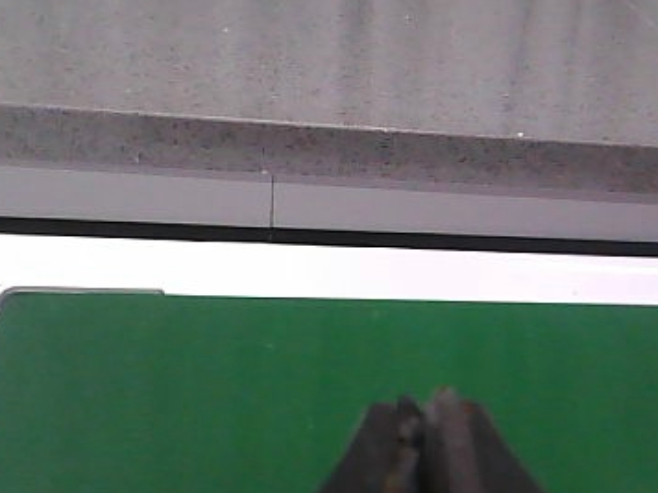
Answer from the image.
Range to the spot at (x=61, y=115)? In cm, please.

around 60.7 centimetres

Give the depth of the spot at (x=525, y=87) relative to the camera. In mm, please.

around 714 millimetres

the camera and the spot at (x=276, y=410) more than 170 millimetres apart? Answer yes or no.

yes

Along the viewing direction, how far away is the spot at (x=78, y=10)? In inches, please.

around 30.9 inches

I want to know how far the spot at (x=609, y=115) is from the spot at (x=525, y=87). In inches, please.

around 2.9 inches

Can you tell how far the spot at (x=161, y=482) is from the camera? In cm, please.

around 36.3 centimetres

